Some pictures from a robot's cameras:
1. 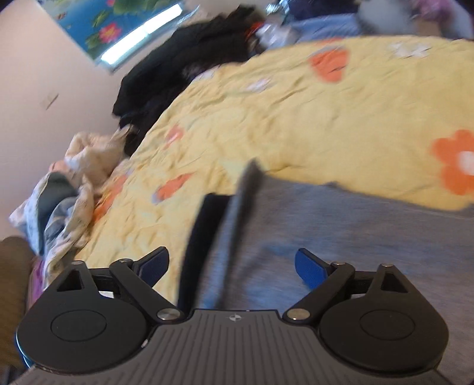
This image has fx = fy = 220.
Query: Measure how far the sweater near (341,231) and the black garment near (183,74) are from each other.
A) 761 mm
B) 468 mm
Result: A
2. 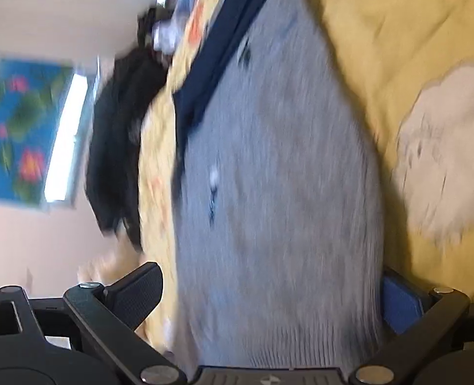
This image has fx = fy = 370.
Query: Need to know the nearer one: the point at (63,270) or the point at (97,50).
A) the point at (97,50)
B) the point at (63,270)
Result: B
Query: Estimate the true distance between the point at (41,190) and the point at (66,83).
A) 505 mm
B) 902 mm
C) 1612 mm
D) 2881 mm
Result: B
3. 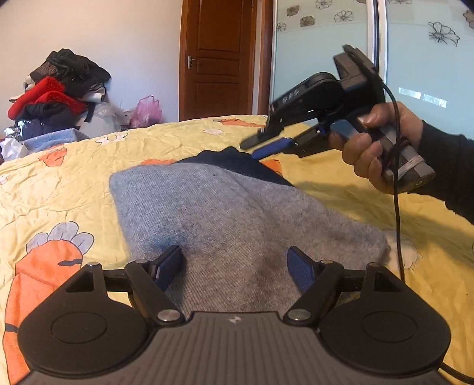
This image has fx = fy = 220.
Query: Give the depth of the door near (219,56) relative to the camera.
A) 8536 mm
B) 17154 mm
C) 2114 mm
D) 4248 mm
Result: C
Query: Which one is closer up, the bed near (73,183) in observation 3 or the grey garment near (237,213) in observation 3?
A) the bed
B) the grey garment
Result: B
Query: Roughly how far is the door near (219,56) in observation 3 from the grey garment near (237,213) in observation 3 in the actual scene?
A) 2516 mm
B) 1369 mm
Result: A
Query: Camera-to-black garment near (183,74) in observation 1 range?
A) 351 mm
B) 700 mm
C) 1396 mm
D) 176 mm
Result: B
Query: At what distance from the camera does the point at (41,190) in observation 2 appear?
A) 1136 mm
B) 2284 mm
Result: B
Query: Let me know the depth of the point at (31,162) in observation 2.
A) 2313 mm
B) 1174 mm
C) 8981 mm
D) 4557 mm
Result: A
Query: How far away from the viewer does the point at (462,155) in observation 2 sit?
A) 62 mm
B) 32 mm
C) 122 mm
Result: C
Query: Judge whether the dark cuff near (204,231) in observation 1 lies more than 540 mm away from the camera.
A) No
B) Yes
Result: A
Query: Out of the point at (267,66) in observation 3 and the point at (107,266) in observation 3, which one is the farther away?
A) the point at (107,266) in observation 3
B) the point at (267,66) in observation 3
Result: B
